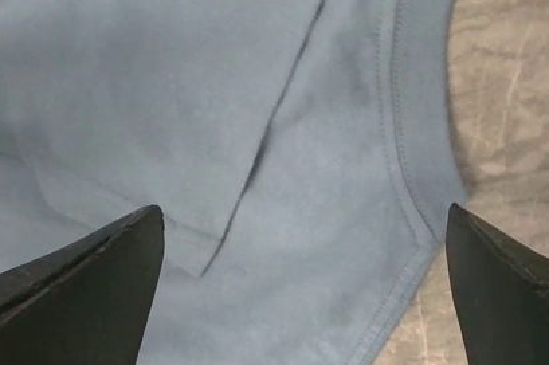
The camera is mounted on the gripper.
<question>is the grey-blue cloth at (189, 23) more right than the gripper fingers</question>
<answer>no</answer>
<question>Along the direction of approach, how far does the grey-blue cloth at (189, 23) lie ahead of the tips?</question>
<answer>Something like 0.115m.</answer>
